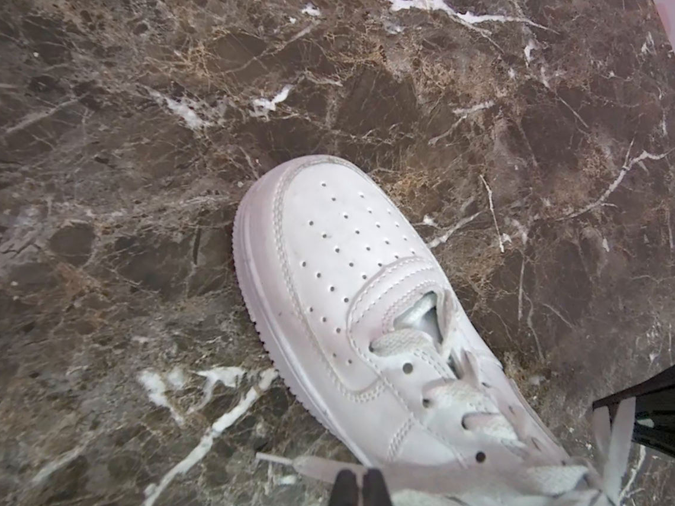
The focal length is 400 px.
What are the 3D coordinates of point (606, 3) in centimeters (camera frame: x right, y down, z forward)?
(29.8, -25.7, 43.2)

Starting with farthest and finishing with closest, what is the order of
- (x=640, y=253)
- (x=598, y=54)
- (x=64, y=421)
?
(x=598, y=54) → (x=640, y=253) → (x=64, y=421)

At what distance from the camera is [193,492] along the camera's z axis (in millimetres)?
174

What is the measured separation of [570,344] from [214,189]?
0.899 feet

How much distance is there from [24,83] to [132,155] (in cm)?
4.9

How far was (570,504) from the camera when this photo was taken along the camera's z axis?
0.13 m

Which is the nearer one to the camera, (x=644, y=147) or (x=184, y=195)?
(x=184, y=195)

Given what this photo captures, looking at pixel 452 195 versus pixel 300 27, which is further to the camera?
pixel 452 195

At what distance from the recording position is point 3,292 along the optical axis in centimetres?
16.3

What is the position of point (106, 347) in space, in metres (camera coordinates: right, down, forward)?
(-0.098, 0.038, 0.173)

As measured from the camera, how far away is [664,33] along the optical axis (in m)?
0.48

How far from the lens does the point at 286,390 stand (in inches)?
7.86

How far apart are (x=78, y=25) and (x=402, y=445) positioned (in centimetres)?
23.1

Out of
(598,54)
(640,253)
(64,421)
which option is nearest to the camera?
(64,421)

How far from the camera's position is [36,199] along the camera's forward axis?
174mm

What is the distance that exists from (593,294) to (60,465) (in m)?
0.36

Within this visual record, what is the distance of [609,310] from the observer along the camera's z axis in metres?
0.32

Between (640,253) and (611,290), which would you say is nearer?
(611,290)

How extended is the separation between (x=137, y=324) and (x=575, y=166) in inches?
14.02

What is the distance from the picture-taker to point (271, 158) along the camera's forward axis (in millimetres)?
224

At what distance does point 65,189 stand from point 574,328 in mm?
337

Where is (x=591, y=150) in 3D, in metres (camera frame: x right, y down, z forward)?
(0.235, -0.088, 0.359)

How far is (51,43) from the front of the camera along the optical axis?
0.19m
